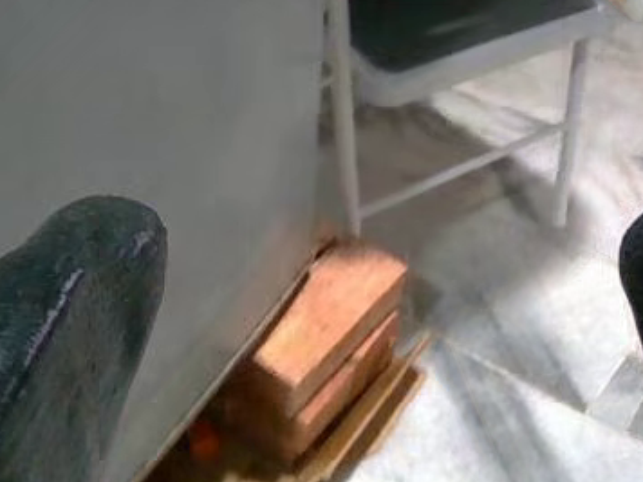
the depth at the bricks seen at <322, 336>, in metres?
Estimated at 0.772 metres.

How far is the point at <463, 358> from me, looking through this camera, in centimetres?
Roughly 98.1 centimetres.

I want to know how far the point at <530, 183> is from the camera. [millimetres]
The point at <530, 183> sits about 1224 millimetres away.

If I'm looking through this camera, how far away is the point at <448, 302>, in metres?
I'd say 1.042 metres.

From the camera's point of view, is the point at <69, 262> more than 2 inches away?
Yes

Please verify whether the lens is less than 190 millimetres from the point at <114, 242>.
Yes

